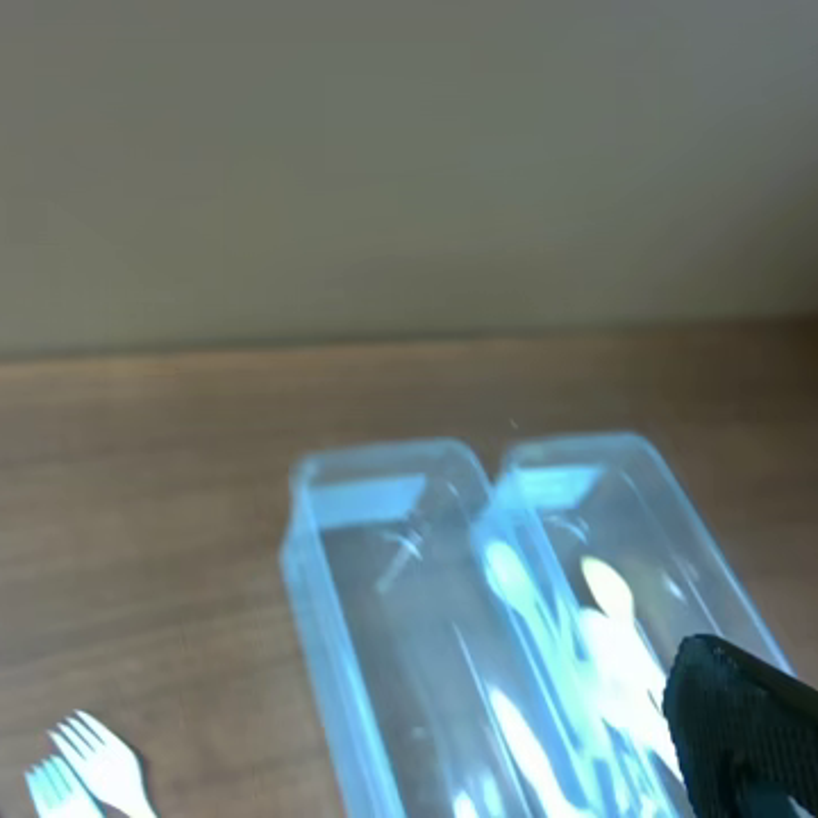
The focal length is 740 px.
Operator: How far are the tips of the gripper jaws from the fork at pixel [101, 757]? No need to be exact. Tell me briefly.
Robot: About 38 cm.
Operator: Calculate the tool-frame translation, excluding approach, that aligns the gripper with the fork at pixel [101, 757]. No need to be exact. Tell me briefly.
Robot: It's 13 cm left and 29 cm down.
